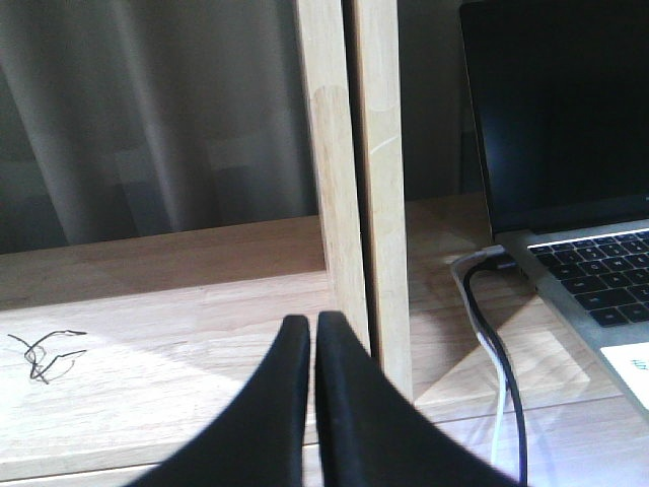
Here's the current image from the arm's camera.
<question>Estimate the distance from the camera to pixel (415, 164). (Unit: cm) A rough figure will do. Digits only.</question>
<answer>64</answer>
<question>Depth-wise, pixel (534, 169) or pixel (547, 387): which comes first?</question>
<answer>pixel (547, 387)</answer>
<question>Tell which is farther away: pixel (144, 93) or pixel (578, 343).</question>
<answer>pixel (144, 93)</answer>
<question>Camera-to-pixel (606, 399) range (cm)? A rough figure will do. Digits only.</question>
<answer>32</answer>
<question>What is the distance between the camera and pixel (244, 430) (cm)? A rough figure will do. Digits only.</question>
<answer>7</answer>
<question>Pixel (547, 387) to pixel (415, 164), how far (cm)? A rough figure will do. Digits only.</question>
<answer>37</answer>
